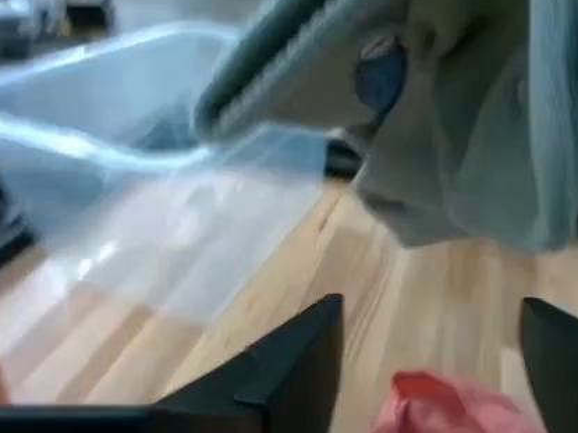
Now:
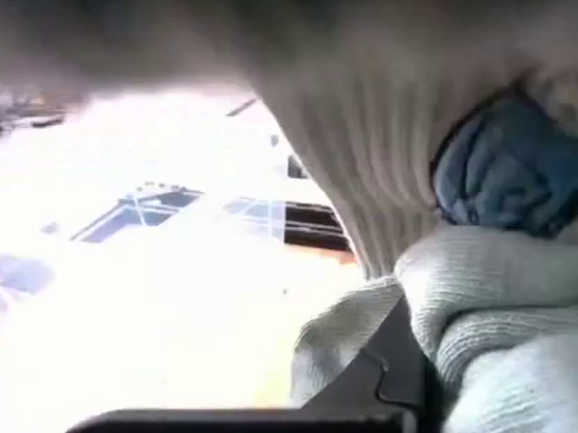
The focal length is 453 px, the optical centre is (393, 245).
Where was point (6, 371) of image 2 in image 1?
[50, 290]
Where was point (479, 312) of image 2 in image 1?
moved
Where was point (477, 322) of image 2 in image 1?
moved
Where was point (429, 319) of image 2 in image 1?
moved
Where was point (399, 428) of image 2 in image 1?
on the gripper
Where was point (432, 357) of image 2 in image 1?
moved
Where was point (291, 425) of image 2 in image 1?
on the gripper
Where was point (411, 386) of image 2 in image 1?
on the gripper
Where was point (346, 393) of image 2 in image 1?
on the gripper
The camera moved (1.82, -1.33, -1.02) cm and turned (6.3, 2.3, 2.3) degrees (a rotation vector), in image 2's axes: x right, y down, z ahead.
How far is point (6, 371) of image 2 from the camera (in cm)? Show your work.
In image 1: (50, 290)
Lens distortion: too large to triangulate
Depth by eye ≈ 35.0 cm
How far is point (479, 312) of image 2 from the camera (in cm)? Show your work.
In image 1: it moved, so can't triangulate
Depth by eye ≈ 7.3 cm
